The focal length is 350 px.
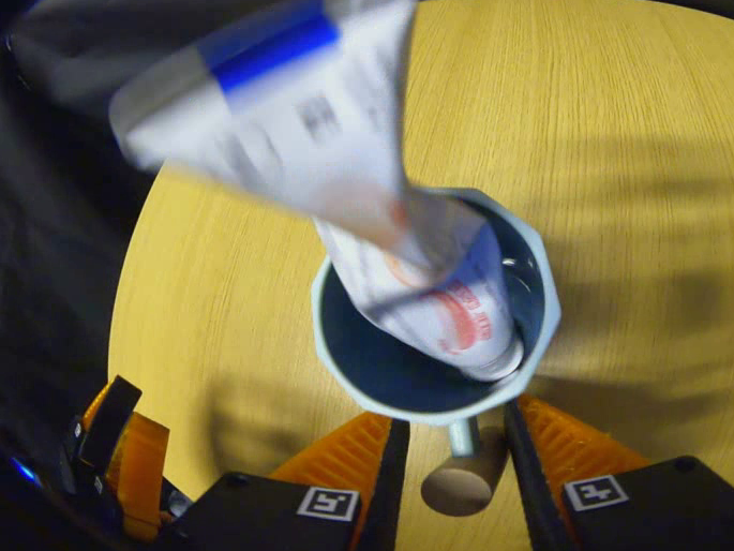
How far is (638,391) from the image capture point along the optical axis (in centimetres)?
15.2

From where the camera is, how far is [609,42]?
20.3cm

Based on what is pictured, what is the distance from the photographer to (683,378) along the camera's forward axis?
0.449ft

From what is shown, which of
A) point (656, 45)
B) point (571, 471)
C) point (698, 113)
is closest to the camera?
point (571, 471)

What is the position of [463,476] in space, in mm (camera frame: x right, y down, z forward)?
(27, 78, 95)

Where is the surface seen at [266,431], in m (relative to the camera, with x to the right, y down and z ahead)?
(-0.099, 0.159, 0.274)

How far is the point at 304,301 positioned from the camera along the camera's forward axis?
281 mm

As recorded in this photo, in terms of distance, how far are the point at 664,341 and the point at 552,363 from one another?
7.7 cm

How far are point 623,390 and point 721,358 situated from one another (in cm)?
7.8

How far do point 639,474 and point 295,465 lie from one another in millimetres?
98

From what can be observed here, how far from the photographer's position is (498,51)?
0.259 meters

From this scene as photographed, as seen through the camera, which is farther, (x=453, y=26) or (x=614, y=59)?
(x=453, y=26)

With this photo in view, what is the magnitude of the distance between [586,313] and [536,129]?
0.167 meters

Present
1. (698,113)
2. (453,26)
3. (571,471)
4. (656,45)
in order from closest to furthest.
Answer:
(571,471) < (698,113) < (656,45) < (453,26)

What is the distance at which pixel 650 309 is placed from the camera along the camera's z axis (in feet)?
0.521

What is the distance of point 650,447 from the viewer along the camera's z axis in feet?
0.445

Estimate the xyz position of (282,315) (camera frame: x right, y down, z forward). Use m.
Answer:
(-0.074, 0.039, 0.289)

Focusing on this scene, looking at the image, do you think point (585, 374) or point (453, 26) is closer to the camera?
point (585, 374)

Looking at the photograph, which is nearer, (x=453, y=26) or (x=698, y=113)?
(x=698, y=113)

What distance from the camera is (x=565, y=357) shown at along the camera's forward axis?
0.181m

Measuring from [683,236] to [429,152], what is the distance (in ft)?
0.693

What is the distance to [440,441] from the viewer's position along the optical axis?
0.205 meters

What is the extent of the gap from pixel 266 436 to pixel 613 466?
0.931 ft
